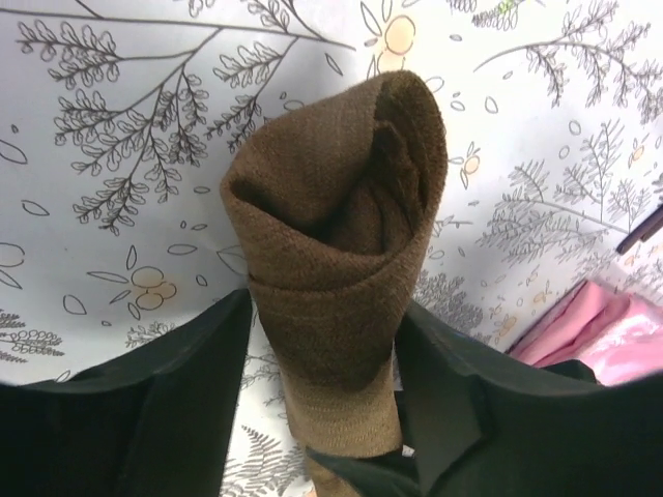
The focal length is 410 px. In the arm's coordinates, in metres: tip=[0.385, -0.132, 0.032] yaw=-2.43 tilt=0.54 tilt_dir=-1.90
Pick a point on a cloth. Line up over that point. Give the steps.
Cloth: at (333, 191)
Spot straight below the gripper: (319, 301)
Error right in the picture ≈ -0.003 m
Error up in the picture ≈ 0.053 m
Picture right, in the arm's axes = (cos(yaw), sin(yaw)) = (cos(-2.43), sin(-2.43)) = (-0.757, -0.653)
Picture up, in the arm's axes = (-sin(yaw), cos(yaw)) = (0.653, -0.757)
Move = error right × picture right + error up × picture up = -0.003 × (-0.757, -0.653) + 0.053 × (0.653, -0.757) = (0.037, -0.038) m
Goal = tip + move = (0.385, -0.132) + (0.037, -0.038) = (0.422, -0.170) m
Distance to move = √(0.037² + (-0.038)²) = 0.053 m
Lined up to begin with (within 0.02 m)? 0.053 ≥ 0.02, so no
